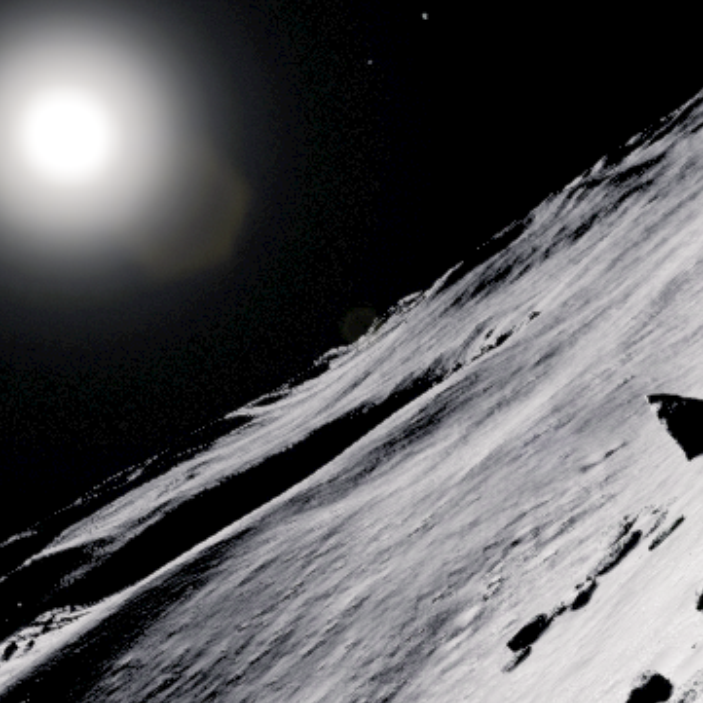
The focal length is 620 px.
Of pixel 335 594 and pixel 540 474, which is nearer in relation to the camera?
pixel 540 474

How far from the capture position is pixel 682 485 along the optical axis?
1592cm

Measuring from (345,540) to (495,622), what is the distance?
2454cm

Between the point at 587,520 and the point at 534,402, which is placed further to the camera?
the point at 534,402

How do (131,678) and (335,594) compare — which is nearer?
(335,594)

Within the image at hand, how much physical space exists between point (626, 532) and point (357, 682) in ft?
41.9

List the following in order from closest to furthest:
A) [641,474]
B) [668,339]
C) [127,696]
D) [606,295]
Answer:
[641,474], [668,339], [127,696], [606,295]

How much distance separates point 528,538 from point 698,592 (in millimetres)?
14983

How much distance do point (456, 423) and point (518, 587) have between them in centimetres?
4177

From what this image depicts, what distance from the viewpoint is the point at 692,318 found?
113ft

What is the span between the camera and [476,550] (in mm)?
25691

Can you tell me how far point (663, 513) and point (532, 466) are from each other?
14.7 meters

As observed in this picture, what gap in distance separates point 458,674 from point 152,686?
3064cm

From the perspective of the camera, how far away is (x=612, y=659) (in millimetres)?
10300

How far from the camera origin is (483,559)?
2443cm

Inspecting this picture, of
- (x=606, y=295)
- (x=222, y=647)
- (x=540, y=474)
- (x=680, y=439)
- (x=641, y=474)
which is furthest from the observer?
(x=606, y=295)

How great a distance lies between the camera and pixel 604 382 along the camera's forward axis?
113ft

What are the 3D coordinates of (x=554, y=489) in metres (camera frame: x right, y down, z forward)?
(8.79, 6.00, 25.57)

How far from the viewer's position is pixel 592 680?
1030 centimetres

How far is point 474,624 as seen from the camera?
20.1 meters

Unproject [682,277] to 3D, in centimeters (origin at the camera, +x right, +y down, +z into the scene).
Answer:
(2681, -591, 4719)

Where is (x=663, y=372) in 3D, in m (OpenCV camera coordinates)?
(15.59, 1.11, 29.09)

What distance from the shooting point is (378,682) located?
22.1 meters
